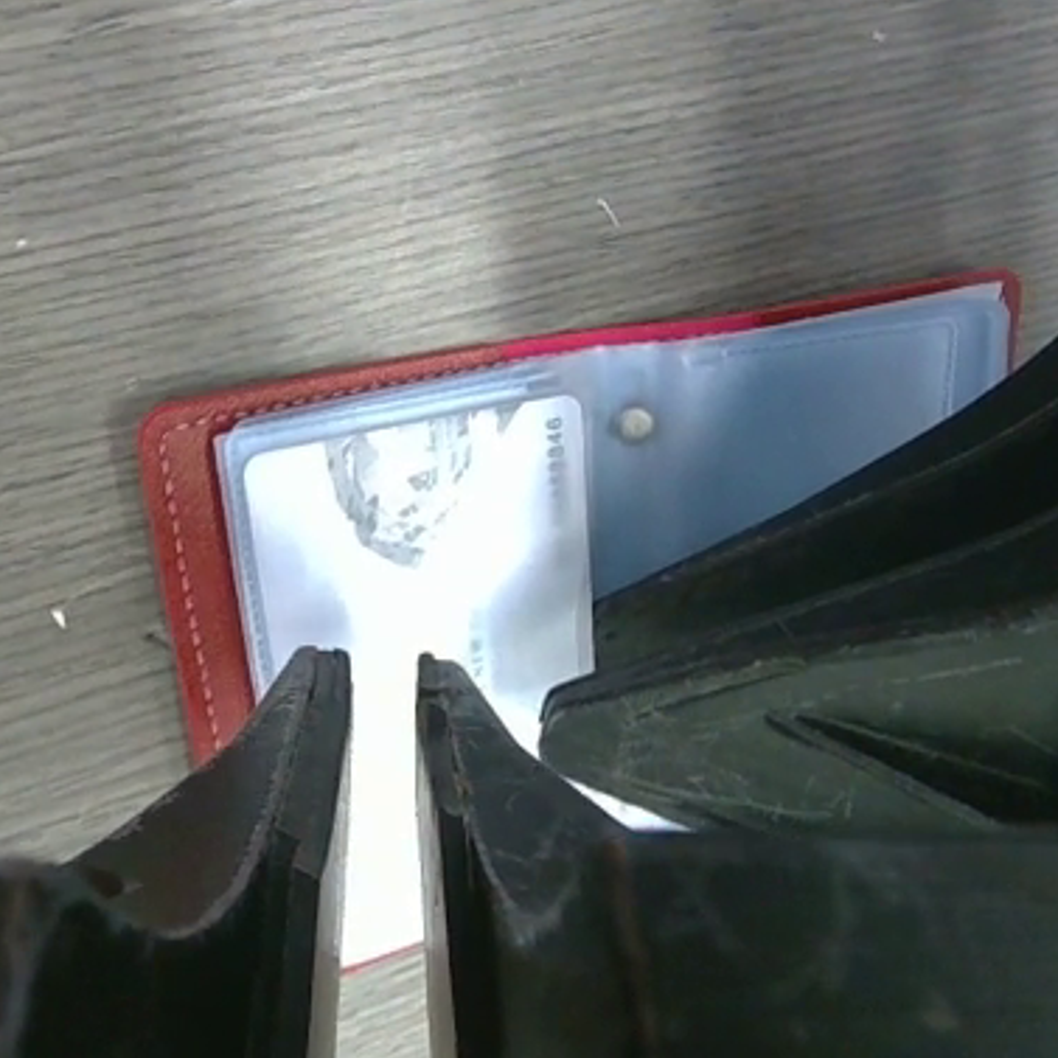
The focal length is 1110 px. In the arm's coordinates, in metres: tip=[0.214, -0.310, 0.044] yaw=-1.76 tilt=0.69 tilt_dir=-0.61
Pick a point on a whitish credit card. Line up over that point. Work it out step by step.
Whitish credit card: pixel (422, 534)
Going straight down, the gripper lands at: (328, 631)
Error right in the image ≈ 0.014 m
Error up in the image ≈ 0.015 m
Image right, in the arm's axes = (cos(yaw), sin(yaw)) = (cos(-1.76), sin(-1.76)) = (-0.188, -0.982)
Image up, in the arm's axes = (-sin(yaw), cos(yaw)) = (0.982, -0.188)
Move = error right * image right + error up * image up = 0.014 * (-0.188, -0.982) + 0.015 * (0.982, -0.188) = (0.012, -0.017) m
Target = tip + move = (0.214, -0.310) + (0.012, -0.017) = (0.226, -0.327) m
Distance to move = sqrt(0.012^2 + (-0.017)^2) = 0.021 m
Lined up to begin with (within 0.02 m)? 0.021 >= 0.02, so no
